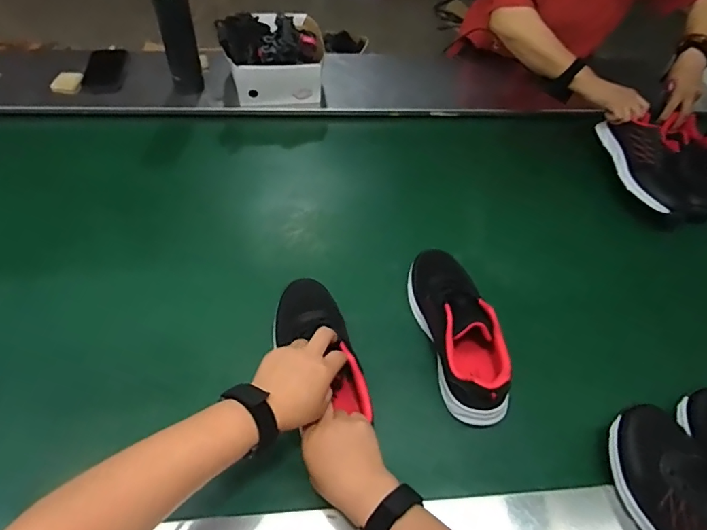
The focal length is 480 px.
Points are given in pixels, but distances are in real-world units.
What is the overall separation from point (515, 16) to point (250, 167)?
1.964 feet

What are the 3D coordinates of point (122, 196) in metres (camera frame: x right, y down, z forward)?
(-0.403, -0.120, 0.843)

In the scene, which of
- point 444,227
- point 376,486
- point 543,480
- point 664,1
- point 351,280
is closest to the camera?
point 376,486

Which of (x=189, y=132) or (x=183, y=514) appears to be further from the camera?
(x=189, y=132)

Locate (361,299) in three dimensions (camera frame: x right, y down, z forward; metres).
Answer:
(0.013, 0.052, 0.727)

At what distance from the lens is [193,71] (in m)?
1.010

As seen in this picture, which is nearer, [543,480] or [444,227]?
[543,480]

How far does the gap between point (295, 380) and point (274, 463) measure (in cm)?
15.2

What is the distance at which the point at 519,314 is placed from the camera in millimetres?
687

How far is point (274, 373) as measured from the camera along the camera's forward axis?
0.484m

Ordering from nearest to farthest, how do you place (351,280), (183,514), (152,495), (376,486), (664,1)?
1. (152,495)
2. (376,486)
3. (183,514)
4. (351,280)
5. (664,1)

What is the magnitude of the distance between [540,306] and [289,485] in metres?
0.407

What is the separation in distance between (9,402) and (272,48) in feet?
2.518

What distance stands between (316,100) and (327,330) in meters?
0.650

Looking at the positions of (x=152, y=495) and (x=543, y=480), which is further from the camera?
(x=543, y=480)

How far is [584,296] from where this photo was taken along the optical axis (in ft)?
2.146

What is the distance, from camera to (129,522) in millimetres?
344

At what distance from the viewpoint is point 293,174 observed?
0.921 meters

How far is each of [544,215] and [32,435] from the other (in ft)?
2.585

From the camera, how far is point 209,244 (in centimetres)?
82.1

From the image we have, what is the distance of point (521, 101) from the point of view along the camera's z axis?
1.093 meters

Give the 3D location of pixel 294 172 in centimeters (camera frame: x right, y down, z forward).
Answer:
(-11.2, -17.8, 92.6)

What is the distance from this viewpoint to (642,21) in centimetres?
115.0
